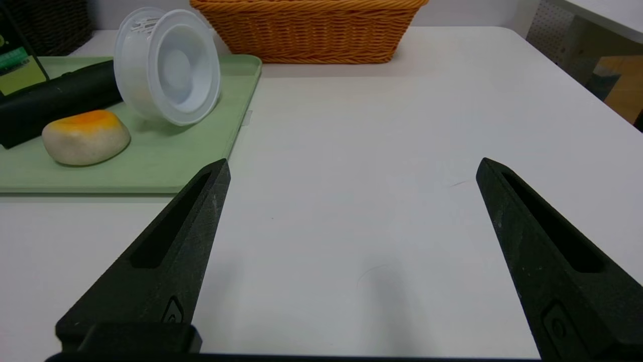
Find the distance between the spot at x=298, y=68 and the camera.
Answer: 44.4cm
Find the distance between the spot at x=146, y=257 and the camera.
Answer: 7.9cm
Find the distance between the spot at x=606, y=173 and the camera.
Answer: 27.7cm
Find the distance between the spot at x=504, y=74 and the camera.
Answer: 42.6cm
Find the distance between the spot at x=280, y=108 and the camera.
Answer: 36.4cm
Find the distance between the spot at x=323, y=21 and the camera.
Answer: 39.4cm
